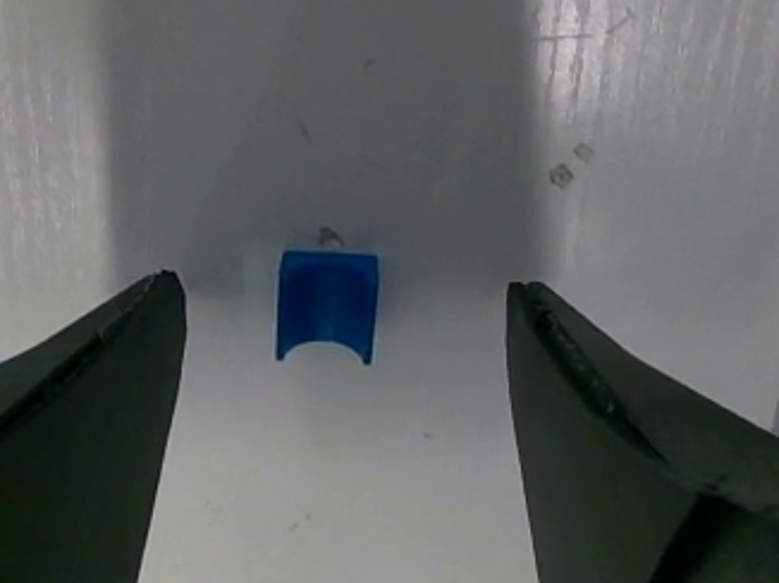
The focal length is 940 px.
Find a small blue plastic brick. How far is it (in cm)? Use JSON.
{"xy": [326, 287], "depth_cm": 15.4}
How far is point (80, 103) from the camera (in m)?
0.144
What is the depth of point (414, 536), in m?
0.181
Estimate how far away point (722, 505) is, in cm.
6.1
